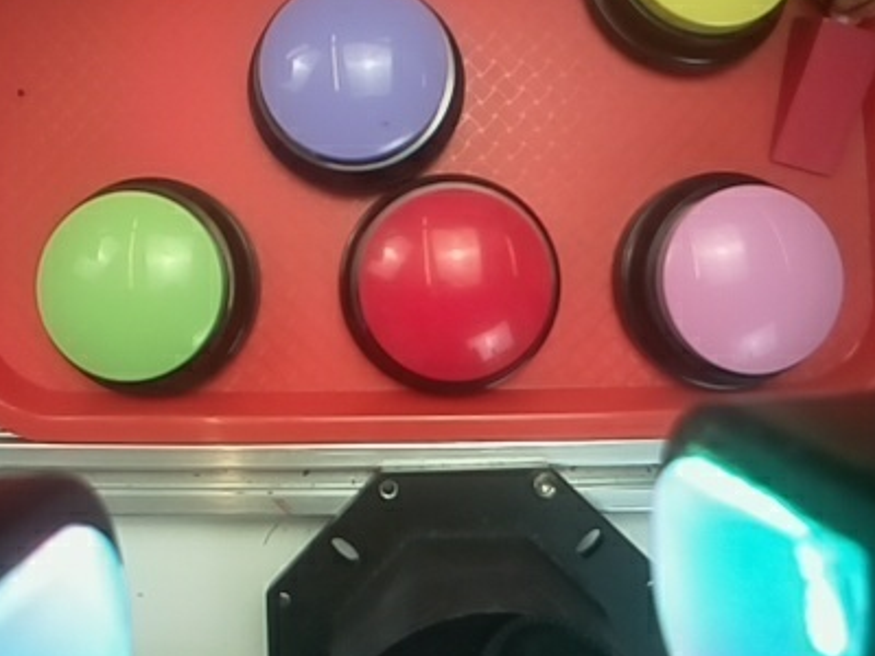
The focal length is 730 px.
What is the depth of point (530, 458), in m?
0.293
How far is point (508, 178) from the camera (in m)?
0.303
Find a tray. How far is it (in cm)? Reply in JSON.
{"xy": [84, 79], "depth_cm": 30.5}
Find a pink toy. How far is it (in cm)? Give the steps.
Pixel: (834, 57)
Edge pixels: (806, 168), (843, 22)
Span in the image = sqrt((843 - 806)^2 + (168 - 22)^2) = 151 px
True span ≈ 6.2 cm
Depth = focal length * true span / span in the image = 730 * 6.2 / 151 = 30.0 cm
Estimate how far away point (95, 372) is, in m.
0.274
